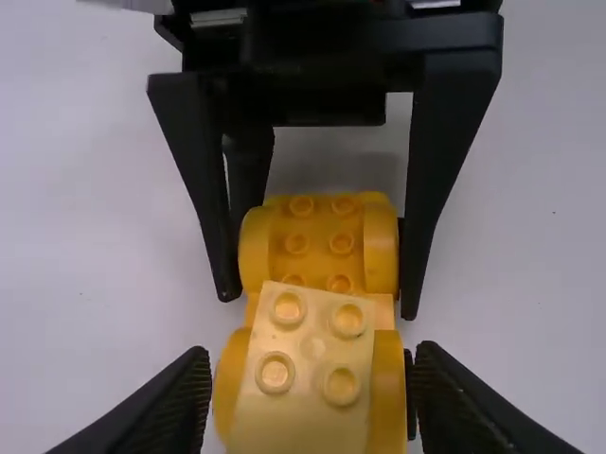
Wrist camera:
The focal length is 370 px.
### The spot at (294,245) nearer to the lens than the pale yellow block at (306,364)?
nope

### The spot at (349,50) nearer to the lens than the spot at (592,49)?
yep

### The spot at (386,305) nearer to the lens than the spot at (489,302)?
yep

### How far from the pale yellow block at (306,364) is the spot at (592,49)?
0.222 metres

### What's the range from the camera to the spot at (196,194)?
0.121 metres

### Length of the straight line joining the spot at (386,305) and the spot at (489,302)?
0.053 metres

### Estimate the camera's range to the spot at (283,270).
0.117 metres

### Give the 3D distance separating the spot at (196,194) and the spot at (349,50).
0.064 metres

